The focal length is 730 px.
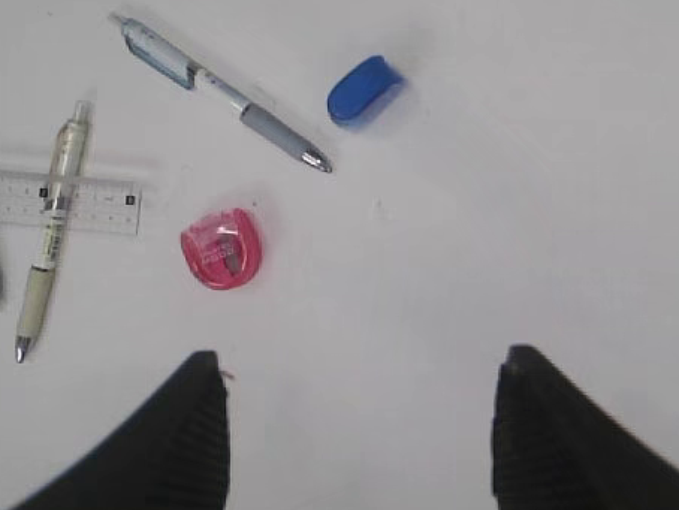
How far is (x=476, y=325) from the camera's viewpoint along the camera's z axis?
0.376 m

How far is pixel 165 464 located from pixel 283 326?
30.9 cm

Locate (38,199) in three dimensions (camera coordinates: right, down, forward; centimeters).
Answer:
(-16.9, -3.1, 41.9)

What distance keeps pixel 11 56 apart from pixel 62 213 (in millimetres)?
95

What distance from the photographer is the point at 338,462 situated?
39.5cm

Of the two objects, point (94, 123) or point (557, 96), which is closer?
point (557, 96)

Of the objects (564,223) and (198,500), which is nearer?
(198,500)

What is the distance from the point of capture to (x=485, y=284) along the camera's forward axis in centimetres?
37.4

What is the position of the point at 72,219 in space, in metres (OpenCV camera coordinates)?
(-0.149, -0.020, 0.415)

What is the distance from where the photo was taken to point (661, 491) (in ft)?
0.254

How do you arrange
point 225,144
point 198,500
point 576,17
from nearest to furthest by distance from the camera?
point 198,500 < point 576,17 < point 225,144

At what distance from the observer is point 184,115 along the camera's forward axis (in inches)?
15.80

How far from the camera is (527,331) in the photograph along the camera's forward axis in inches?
14.62

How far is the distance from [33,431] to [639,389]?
0.328 meters

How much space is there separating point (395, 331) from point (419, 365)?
22 mm

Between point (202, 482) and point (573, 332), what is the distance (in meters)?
0.295

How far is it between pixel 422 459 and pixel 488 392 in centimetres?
4.9

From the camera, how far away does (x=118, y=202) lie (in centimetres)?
41.0

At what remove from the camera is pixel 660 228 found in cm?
35.6

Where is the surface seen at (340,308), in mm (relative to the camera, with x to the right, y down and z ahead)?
(0, 28, 390)

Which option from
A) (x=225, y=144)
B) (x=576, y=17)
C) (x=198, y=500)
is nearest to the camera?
(x=198, y=500)

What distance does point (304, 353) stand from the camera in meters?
0.395
